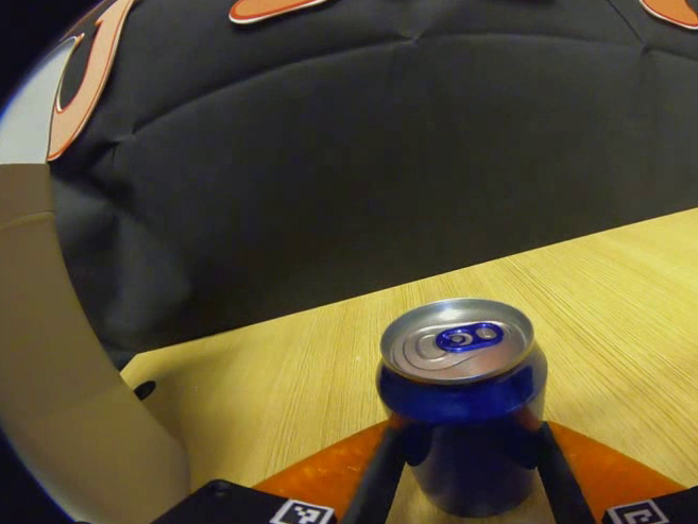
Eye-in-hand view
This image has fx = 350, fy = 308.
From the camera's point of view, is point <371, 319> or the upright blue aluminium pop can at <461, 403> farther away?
point <371, 319>
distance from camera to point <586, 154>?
34.0 cm
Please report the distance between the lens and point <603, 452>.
7.7 cm
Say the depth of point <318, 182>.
38.4 cm
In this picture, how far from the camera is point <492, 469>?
9.7 cm
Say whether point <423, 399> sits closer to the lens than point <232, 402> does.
yes
